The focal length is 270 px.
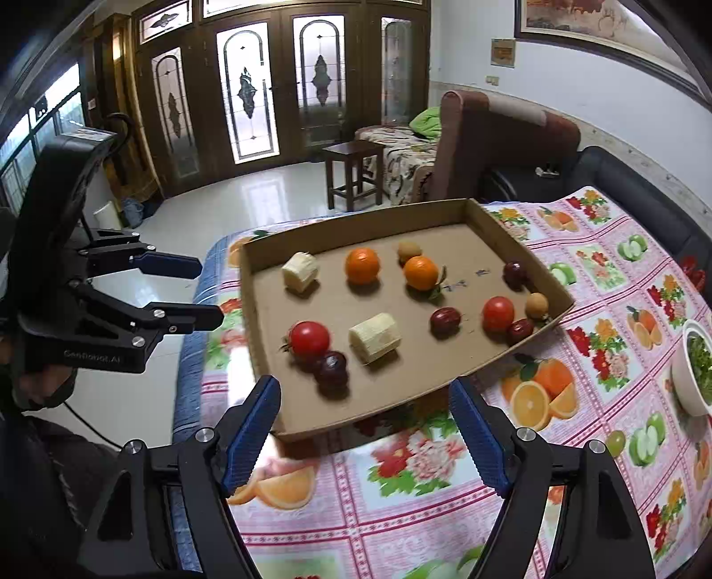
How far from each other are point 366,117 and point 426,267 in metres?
3.14

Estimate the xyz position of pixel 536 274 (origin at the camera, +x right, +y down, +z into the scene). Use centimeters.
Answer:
(19.4, -3.7, 26.2)

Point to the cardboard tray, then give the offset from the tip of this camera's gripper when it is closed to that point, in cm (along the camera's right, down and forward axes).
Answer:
(408,378), offset (3.4, 2.0, 8.1)

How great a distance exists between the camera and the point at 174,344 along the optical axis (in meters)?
1.13

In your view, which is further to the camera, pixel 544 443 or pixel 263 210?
pixel 263 210

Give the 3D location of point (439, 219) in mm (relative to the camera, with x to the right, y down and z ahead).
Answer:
(102, -117, 344)

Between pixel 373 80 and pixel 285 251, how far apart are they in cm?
307.7

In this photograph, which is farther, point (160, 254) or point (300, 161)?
point (300, 161)

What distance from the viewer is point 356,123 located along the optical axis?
102.62 inches

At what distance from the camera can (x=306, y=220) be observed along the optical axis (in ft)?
1.20

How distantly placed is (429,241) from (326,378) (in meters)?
0.22

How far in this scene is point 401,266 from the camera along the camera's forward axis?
29.4cm

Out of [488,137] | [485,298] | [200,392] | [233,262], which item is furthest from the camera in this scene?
[488,137]

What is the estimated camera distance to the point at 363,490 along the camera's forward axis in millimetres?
157

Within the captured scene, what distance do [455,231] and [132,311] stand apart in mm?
355

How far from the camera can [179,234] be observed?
1.85 m

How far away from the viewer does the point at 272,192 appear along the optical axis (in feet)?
7.37

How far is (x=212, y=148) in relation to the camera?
227.0 cm
